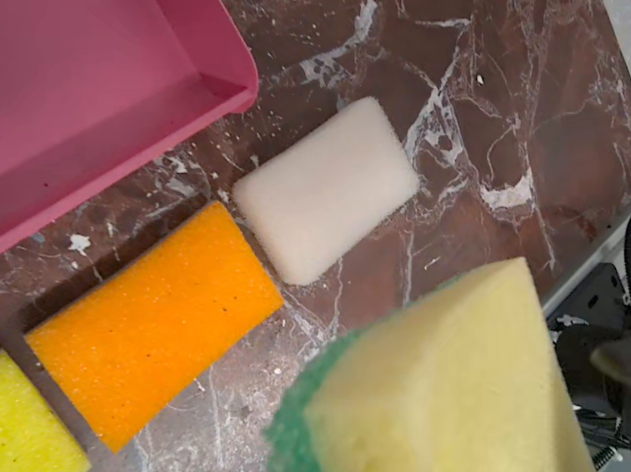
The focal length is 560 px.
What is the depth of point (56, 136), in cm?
25.6
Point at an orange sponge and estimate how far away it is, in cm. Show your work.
Pixel: (149, 329)
Edges: (122, 270), (198, 375)
Size in the image = sqrt((198 - 122)**2 + (375 - 270)**2) = 130 px
True size ~ 6.7 cm
Distance from the camera = focal length * true size / size in the image = 560 * 6.7 / 130 = 28.9 cm
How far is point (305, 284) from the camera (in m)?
0.37
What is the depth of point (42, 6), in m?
0.27
